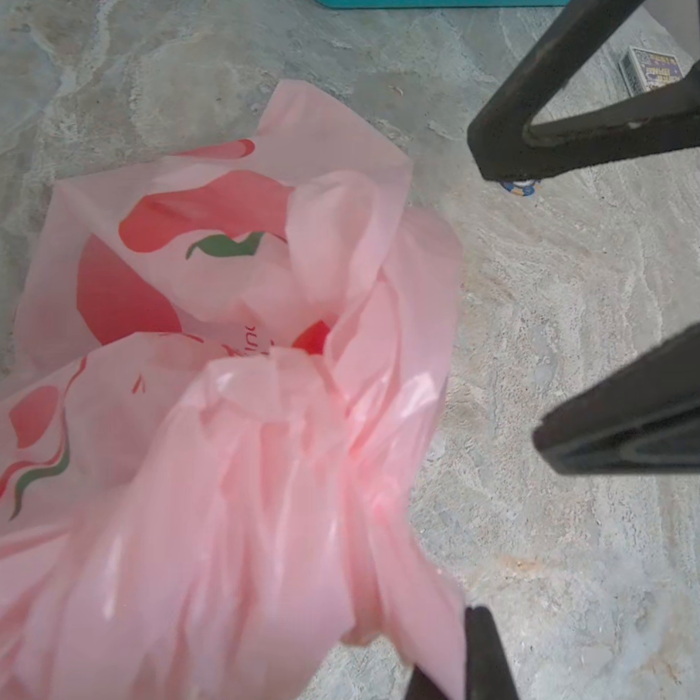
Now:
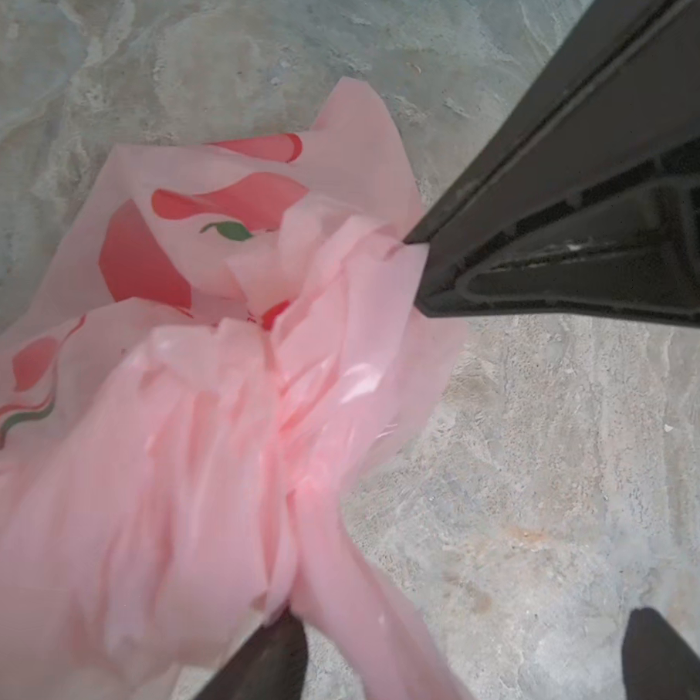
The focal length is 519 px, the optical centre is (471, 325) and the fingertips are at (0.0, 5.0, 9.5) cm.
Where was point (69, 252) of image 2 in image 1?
[39, 290]
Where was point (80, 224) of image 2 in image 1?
[44, 261]
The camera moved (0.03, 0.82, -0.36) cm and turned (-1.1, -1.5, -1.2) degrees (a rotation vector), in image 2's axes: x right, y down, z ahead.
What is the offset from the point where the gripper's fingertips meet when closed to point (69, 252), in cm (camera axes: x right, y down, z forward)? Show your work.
Same point in image 1: (39, 290)
Lens distortion: small, but non-square pixels can throw off triangulation
Estimated depth ≈ 23.9 cm
Right of the camera ≈ -18.5 cm
Down from the camera ≈ -3.2 cm
Offset = (right, down, depth) - fingertips = (-18.5, -3.2, 23.9) - (0.0, 5.0, 9.5) = (-18.5, -8.2, 14.4) cm
Would closing now pinch that exact spot? no
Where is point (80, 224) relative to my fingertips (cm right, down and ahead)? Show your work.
Same point in image 1: (44, 261)
Lens distortion: small, but non-square pixels can throw off triangulation
Estimated depth ≈ 24.4 cm
Right of the camera ≈ -18.4 cm
Down from the camera ≈ -4.5 cm
Offset = (right, down, depth) - fingertips = (-18.4, -4.5, 24.4) - (0.0, 5.0, 9.5) = (-18.4, -9.5, 14.9) cm
Would closing now pinch that exact spot? no
